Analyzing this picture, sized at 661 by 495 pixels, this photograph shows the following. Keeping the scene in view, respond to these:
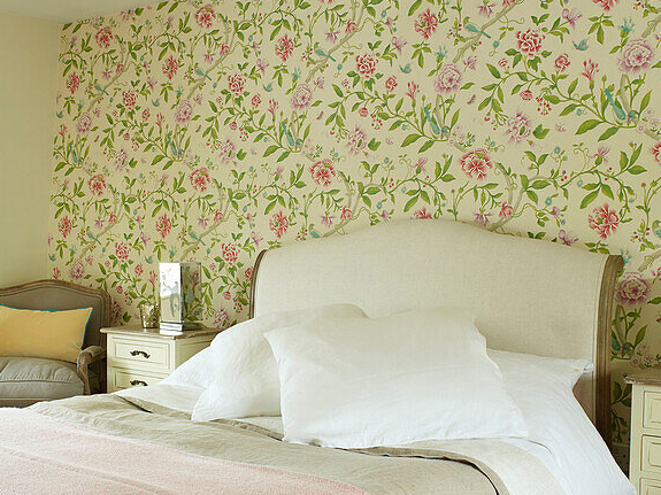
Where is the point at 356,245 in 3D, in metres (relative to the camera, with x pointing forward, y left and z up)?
(3.69, -0.11, 0.01)

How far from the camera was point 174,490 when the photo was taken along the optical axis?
6.18 feet

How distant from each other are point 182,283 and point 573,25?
2112 mm

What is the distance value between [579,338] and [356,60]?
159cm

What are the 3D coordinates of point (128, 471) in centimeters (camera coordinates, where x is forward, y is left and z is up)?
(204, 50, -56)

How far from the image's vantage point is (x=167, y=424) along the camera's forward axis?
2.66 m

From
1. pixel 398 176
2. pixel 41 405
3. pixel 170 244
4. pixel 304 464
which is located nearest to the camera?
pixel 304 464

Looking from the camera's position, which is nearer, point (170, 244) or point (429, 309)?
point (429, 309)

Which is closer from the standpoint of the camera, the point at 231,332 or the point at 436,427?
the point at 436,427

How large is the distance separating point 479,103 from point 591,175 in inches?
21.3

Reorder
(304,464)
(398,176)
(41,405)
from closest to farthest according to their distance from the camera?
(304,464), (41,405), (398,176)

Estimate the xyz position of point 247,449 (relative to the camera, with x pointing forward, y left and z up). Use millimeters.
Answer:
(2346, 233, -568)

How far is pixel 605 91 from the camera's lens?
3.32 meters

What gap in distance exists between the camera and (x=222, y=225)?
434 cm

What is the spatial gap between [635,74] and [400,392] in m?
1.57

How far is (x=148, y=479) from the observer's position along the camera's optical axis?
197 cm

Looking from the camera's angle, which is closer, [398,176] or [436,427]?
[436,427]

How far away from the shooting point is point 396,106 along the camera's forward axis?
378cm

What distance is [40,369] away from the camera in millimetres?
3964

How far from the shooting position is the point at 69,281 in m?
4.81

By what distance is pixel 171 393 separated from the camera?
123 inches

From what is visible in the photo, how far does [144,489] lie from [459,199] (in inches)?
83.5

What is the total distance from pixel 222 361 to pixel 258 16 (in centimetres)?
199
